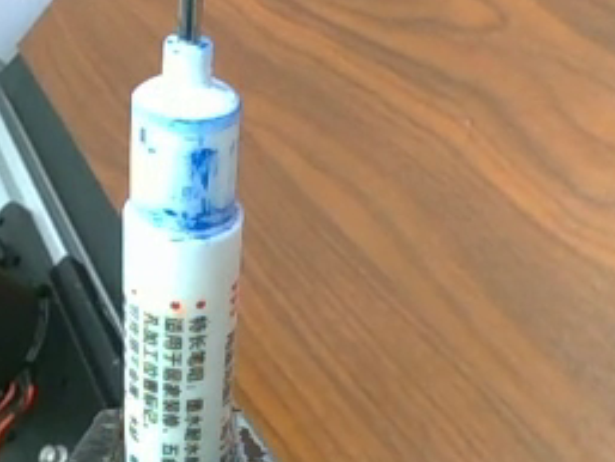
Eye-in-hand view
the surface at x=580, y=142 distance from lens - 34.4 cm
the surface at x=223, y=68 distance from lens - 49.1 cm
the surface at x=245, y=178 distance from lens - 44.2 cm
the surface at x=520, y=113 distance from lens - 36.5 cm
